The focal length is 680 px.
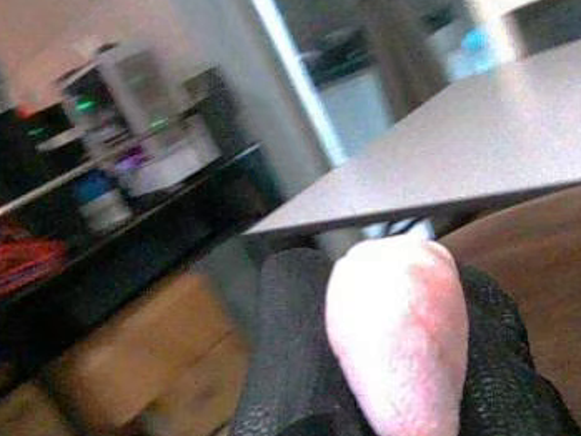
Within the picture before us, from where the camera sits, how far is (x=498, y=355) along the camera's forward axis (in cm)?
6.9

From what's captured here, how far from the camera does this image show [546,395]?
0.066 metres

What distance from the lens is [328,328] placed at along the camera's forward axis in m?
0.068

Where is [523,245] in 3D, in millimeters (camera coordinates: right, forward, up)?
(198, 563, -24)

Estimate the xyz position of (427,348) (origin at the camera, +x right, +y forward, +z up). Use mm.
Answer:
(12, 60, -12)

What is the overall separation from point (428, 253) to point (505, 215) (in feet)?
1.871

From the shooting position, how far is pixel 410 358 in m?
0.060

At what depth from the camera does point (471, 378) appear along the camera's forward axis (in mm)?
67

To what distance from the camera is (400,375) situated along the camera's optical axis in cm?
5.9

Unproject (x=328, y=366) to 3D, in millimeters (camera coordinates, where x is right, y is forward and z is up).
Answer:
(4, 66, -15)

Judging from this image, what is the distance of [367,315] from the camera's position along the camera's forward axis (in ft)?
0.207

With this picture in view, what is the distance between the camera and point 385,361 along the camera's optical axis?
0.060 meters

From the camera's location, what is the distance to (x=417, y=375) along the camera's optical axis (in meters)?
0.059

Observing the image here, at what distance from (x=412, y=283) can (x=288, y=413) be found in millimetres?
17
